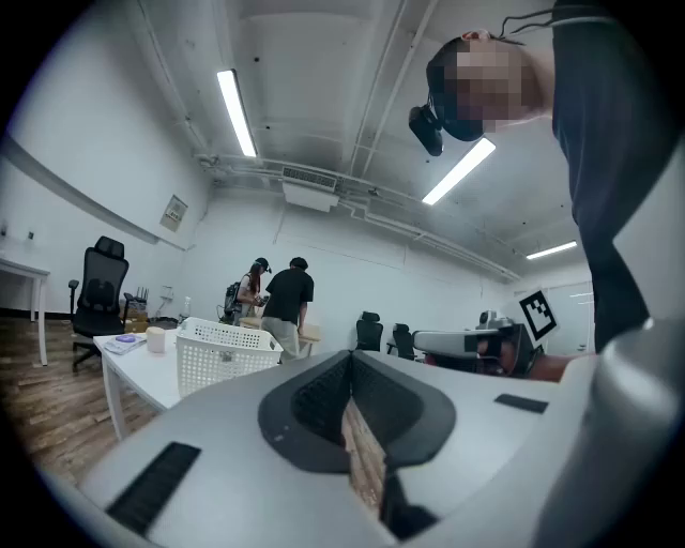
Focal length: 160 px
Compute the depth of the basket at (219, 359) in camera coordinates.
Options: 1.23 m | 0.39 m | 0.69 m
0.39 m
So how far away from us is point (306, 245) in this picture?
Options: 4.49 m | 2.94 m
2.94 m
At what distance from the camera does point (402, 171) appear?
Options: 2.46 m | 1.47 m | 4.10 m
2.46 m
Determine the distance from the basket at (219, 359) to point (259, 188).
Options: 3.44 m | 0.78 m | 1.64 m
3.44 m
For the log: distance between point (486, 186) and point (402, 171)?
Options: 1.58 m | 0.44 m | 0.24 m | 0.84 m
1.58 m
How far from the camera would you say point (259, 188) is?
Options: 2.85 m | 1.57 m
2.85 m
